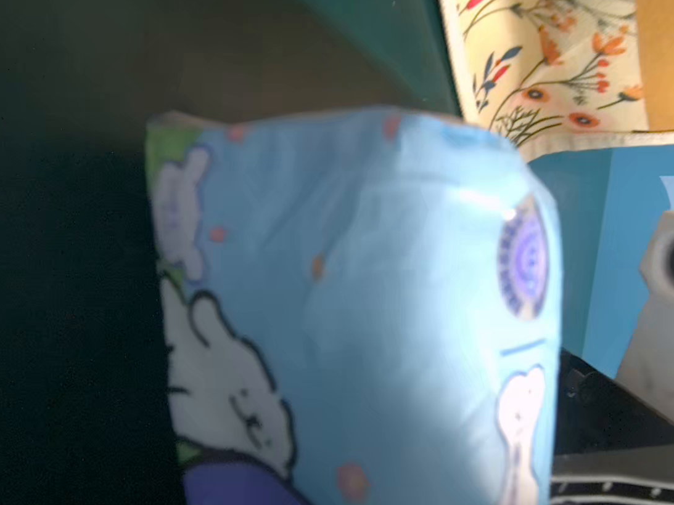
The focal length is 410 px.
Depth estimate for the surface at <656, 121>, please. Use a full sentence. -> The estimated depth of the surface at <656, 121> from the camera is 149 millimeters.
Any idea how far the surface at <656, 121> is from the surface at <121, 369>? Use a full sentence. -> The segment joining the surface at <656, 121> and the surface at <121, 369> has a length of 194 millimeters.
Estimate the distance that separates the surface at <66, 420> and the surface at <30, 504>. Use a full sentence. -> The surface at <30, 504> lies at a distance from the surface at <66, 420> of about 13 millimeters.
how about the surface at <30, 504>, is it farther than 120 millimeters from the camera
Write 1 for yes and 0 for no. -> 0
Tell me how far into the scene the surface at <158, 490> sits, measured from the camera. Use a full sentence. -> The distance between the lens and the surface at <158, 490> is 92 millimeters.
